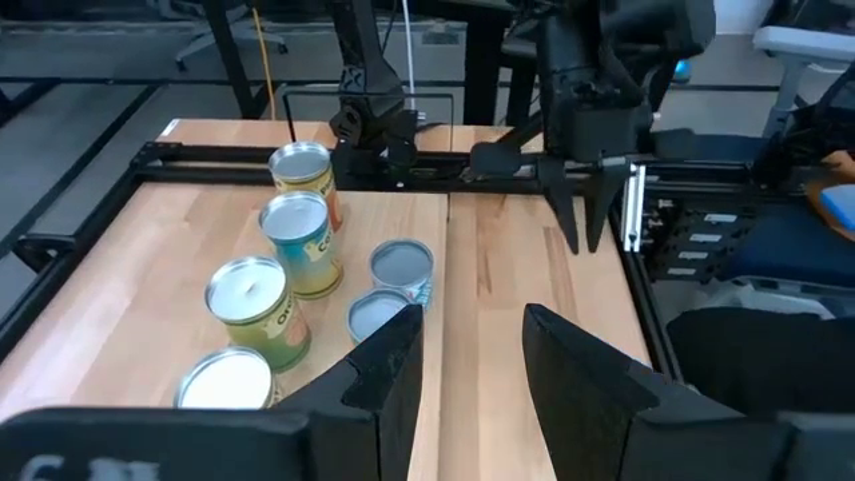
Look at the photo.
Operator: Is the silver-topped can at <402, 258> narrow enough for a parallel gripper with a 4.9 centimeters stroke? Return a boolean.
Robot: false
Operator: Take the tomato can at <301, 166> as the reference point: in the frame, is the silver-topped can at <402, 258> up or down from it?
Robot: down
